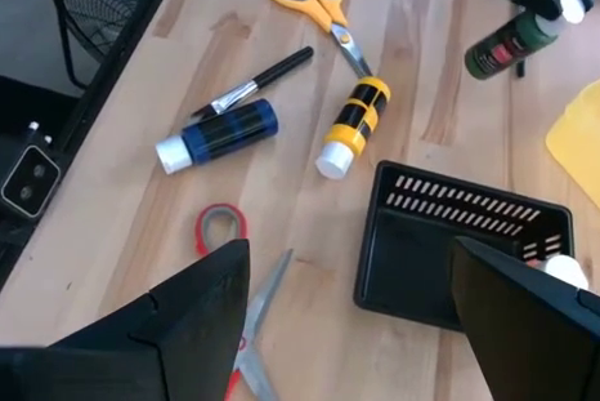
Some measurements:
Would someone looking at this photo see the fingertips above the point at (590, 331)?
Yes

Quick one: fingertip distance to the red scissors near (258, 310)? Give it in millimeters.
About 217 mm

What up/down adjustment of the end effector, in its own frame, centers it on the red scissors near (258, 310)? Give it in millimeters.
134 mm down

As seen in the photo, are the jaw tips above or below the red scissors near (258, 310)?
Above

